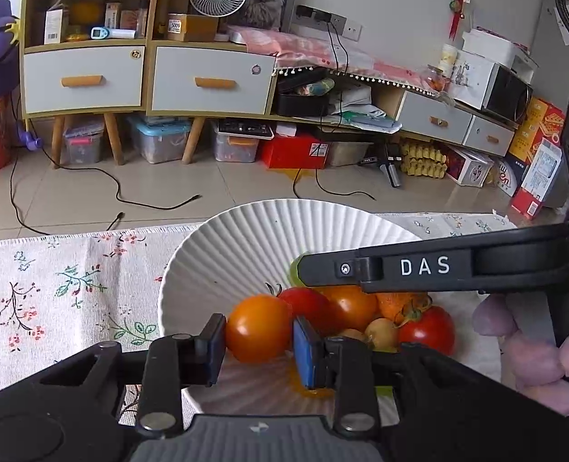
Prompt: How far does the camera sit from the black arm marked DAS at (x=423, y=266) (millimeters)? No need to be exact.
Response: 109 mm

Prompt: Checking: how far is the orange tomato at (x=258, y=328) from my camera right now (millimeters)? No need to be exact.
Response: 144 mm

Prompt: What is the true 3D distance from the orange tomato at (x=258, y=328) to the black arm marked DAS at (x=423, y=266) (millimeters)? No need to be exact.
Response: 75 mm

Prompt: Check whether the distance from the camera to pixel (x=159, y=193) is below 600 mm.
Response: No

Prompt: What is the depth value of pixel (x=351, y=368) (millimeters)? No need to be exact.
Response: 88 mm

